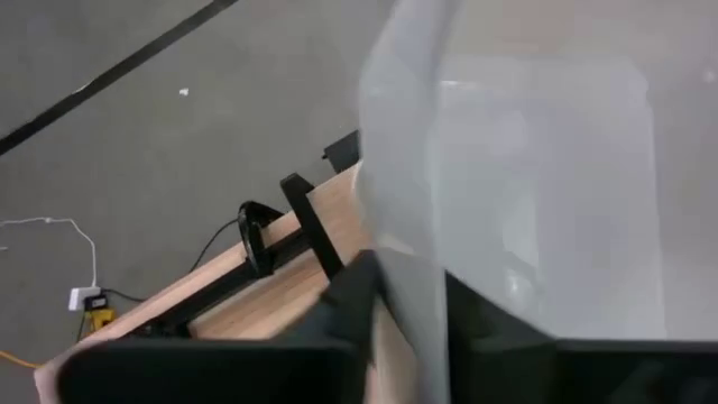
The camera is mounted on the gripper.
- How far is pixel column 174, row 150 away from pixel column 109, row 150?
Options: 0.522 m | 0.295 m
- 0.295 m
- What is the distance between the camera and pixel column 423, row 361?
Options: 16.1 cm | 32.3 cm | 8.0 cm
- 8.0 cm
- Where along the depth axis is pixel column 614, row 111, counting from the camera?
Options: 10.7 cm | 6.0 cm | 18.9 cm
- 18.9 cm
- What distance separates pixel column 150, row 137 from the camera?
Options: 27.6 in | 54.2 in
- 54.2 in
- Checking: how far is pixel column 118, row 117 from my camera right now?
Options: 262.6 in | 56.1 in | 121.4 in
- 56.1 in
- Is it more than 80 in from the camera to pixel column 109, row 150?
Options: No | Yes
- No
